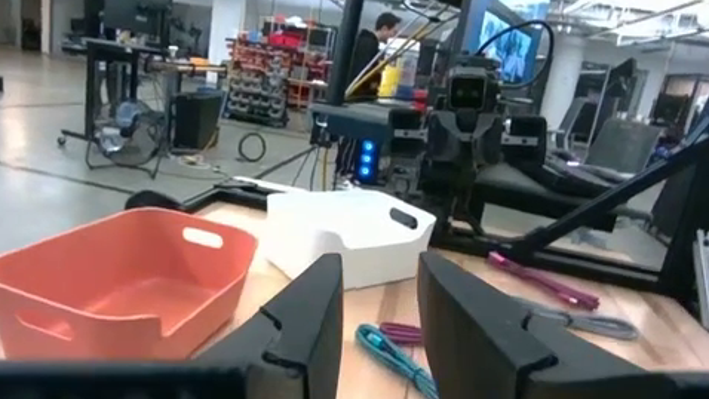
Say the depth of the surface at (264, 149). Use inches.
144.7in
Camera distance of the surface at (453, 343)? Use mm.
83mm
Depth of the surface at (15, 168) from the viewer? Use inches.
106.3in
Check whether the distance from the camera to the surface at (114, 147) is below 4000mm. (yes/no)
Yes
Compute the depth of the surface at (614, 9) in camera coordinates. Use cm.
373.7cm
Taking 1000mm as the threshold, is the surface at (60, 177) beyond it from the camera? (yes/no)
Yes
